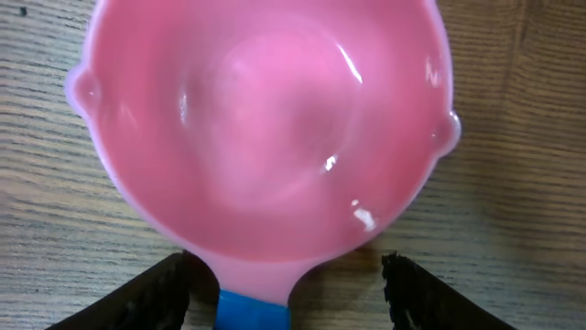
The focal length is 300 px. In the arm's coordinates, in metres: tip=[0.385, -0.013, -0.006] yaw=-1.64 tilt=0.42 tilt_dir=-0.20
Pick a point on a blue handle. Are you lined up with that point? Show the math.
Blue handle: pixel (252, 310)
Where the gripper would land: (290, 271)
Offset right in the image ≈ -0.011 m
Offset up in the image ≈ -0.001 m
Image right, in the arm's axes = (cos(yaw), sin(yaw)) = (cos(-1.64), sin(-1.64)) = (-0.069, -0.998)
Image up, in the arm's axes = (-sin(yaw), cos(yaw)) = (0.998, -0.069)
Move = offset right × image right + offset up × image up = -0.011 × (-0.069, -0.998) + (-0.001) × (0.998, -0.069) = (0.000, 0.011) m
Target = tip + move = (0.385, -0.013) + (0.000, 0.011) = (0.385, -0.002) m
Length of the move = √(0.000² + 0.011²) = 0.011 m
Lined up (within 0.02 m)? 0.011 < 0.02, so yes
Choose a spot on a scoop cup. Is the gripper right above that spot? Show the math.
Scoop cup: pixel (266, 129)
Where the gripper would land: (290, 271)
Offset right in the image ≈ -0.008 m
Offset up in the image ≈ 0.045 m
Image right, in the arm's axes = (cos(yaw), sin(yaw)) = (cos(-1.64), sin(-1.64)) = (-0.069, -0.998)
Image up, in the arm's axes = (-sin(yaw), cos(yaw)) = (0.998, -0.069)
Move = offset right × image right + offset up × image up = -0.008 × (-0.069, -0.998) + 0.045 × (0.998, -0.069) = (0.045, 0.005) m
Target = tip + move = (0.385, -0.013) + (0.045, 0.005) = (0.430, -0.008) m
Length of the move = √(0.045² + 0.005²) = 0.045 m
Lined up (within 0.02 m)? 0.045 ≥ 0.02, so no
